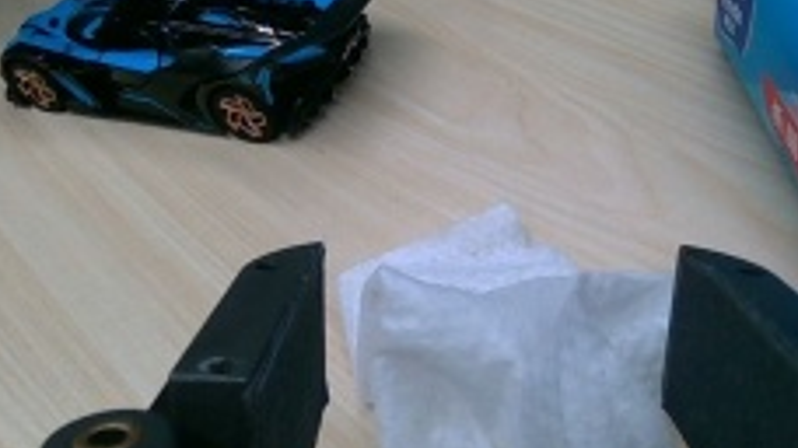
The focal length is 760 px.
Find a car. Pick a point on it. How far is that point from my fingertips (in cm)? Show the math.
Where the fingertips would meet: pixel (482, 289), depth: about 11.2 cm
Car: pixel (190, 47), depth: about 24.6 cm
Ahead = object depth - fingertip depth = 24.6 - 11.2 = 13.4 cm
Right of the fingertips: about -8.4 cm
Down from the fingertips: about -7.0 cm
Total distance = sqrt(ahead^2 + right^2 + down^2) = sqrt(13.4^2 + (-8.4)^2 + (-7.0)^2) = 17.3 cm
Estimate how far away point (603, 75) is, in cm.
24.6
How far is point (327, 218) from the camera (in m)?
0.220
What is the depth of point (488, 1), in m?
0.287
